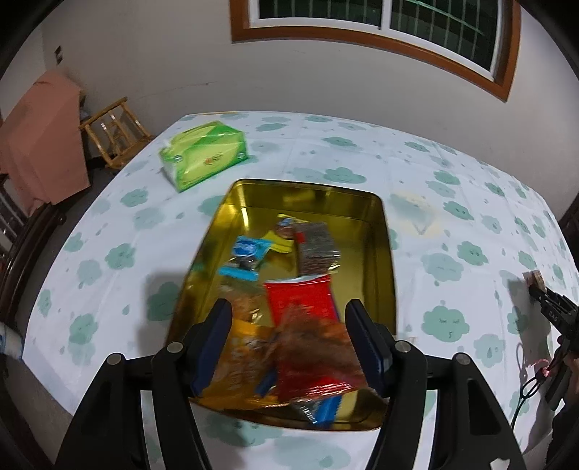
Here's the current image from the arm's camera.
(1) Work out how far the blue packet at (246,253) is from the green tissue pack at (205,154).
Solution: 19.4 centimeters
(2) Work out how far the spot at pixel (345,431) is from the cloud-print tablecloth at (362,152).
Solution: 42.2 centimeters
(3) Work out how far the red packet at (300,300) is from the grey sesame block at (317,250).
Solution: 5.0 centimeters
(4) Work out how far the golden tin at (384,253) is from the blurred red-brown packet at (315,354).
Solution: 12.3 centimeters
